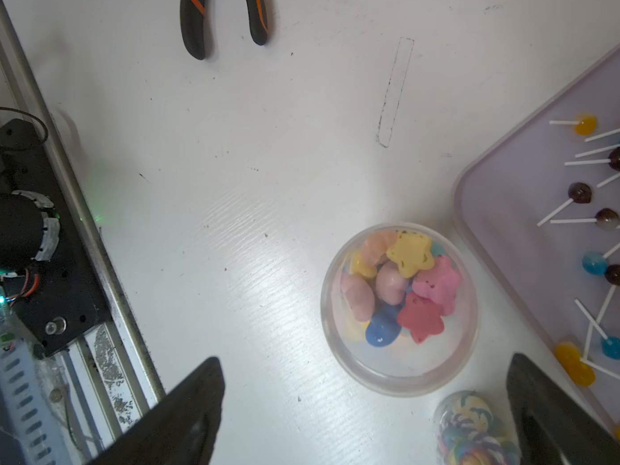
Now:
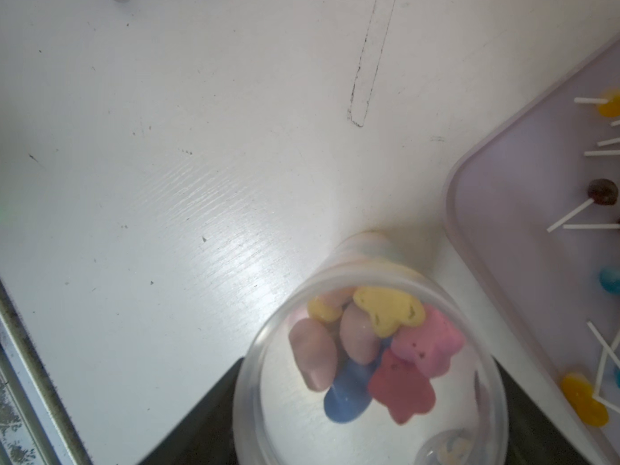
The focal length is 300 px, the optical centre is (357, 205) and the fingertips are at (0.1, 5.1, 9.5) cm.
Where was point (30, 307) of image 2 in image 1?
[134, 289]
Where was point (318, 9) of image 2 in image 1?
[352, 62]
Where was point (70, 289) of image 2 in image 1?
[164, 274]
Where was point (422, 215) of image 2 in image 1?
[435, 214]
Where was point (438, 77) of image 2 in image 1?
[446, 108]
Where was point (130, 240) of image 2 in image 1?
[210, 237]
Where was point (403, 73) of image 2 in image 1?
[418, 106]
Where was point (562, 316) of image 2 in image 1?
[553, 295]
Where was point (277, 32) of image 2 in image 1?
[323, 79]
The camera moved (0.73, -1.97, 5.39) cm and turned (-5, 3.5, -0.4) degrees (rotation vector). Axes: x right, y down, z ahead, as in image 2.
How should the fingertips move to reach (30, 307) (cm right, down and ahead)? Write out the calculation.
Match in image 1: (134, 289)
Lens distortion: small
Corrected for the turn = (134, 289) rotated by (5, -3.5, 0.4) degrees = (109, 263)
Disparity in x = 109 - 30 = 79 px
Pixels from centre = 109 - 357 = -248 px
Depth = (focal length × move right - pixels from centre × move ahead) / disparity = (300 × 0.73 - (-248) × 5.39) / 79 = (219 - (-1336.72)) / 79 = 1555.72 / 79 = 19.7 cm
Right of the camera ≈ -21.6 cm
Down from the camera ≈ 6.3 cm
Offset = (right, down, depth) - fingertips = (-21.6, 6.3, 19.7) - (0.1, 5.1, 9.5) = (-21.7, 1.2, 10.2) cm
Would closing now pinch that exact spot? no
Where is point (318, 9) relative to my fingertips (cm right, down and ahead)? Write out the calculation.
Match in image 1: (352, 62)
Lens distortion: small
Corrected for the turn = (352, 62) rotated by (5, -3.5, 0.4) degrees = (334, 28)
Disparity in y = 28 - 9 = 19 px
Pixels from centre = 28 - 205 = -177 px
Depth = (focal length × move down - pixels from centre × move ahead) / disparity = (300 × (-1.97) - (-177) × 5.39) / 19 = (-591 - (-954.03)) / 19 = 363.03 / 19 = 19.1 cm
Right of the camera ≈ -2.5 cm
Down from the camera ≈ -11.7 cm
Offset = (right, down, depth) - fingertips = (-2.5, -11.7, 19.1) - (0.1, 5.1, 9.5) = (-2.6, -16.8, 9.6) cm
Would closing now pinch that exact spot? no
